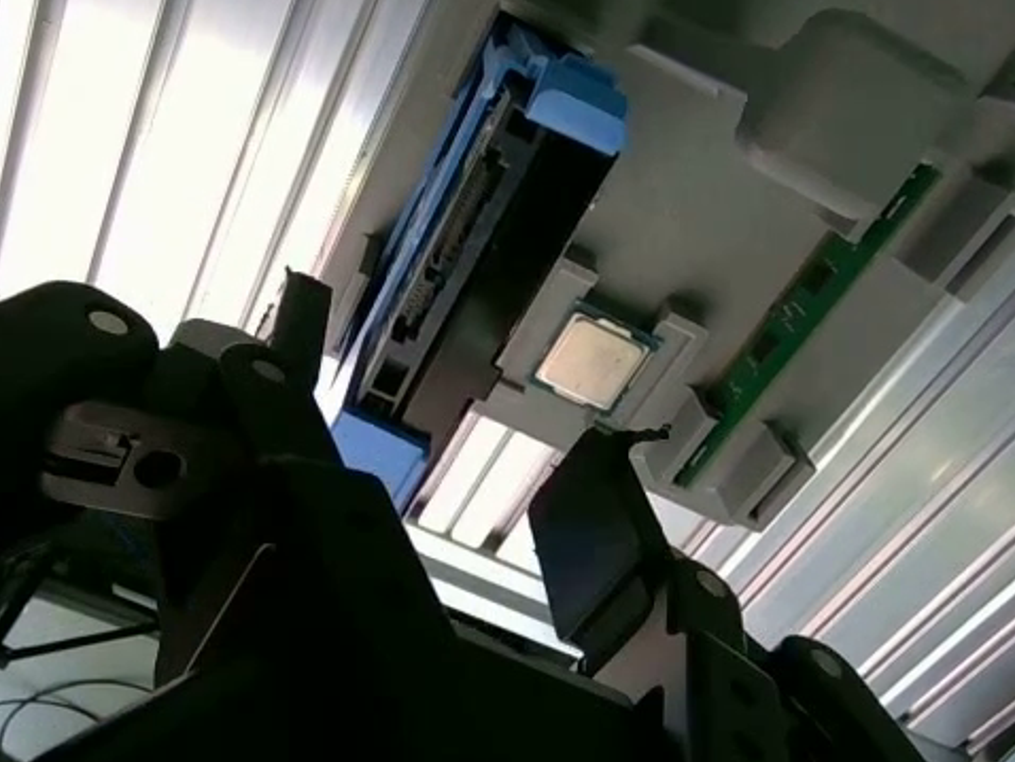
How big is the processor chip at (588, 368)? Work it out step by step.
True size ~ 3.3 cm
Edges: (569, 400), (615, 325)
Size in the image = sqrt((615 - 569)**2 + (400 - 325)**2) = 88 px
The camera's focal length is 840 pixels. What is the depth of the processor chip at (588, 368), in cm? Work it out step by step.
Depth = focal length * true size / size in the image = 840 * 3.3 / 88 = 31.5 cm
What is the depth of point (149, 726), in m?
0.07
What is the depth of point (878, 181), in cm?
15.1
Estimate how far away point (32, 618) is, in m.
1.32
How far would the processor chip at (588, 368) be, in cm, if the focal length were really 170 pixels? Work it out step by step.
Depth = focal length * true size / size in the image = 170 * 3.3 / 88 = 6.4 cm
